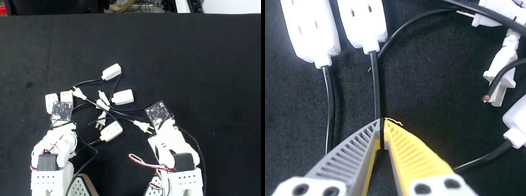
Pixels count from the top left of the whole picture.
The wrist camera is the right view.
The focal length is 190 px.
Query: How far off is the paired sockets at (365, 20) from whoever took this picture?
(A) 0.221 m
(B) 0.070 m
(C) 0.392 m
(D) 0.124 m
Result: D
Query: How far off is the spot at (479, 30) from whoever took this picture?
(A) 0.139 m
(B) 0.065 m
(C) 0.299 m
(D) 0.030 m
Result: A
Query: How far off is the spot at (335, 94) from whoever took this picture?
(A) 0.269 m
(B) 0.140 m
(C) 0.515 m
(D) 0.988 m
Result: B
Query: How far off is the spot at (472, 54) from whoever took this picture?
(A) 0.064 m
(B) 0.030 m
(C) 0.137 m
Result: C
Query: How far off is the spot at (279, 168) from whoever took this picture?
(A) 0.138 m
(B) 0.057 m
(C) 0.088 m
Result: A
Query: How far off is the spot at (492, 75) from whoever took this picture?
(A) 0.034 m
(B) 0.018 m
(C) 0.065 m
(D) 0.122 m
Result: D
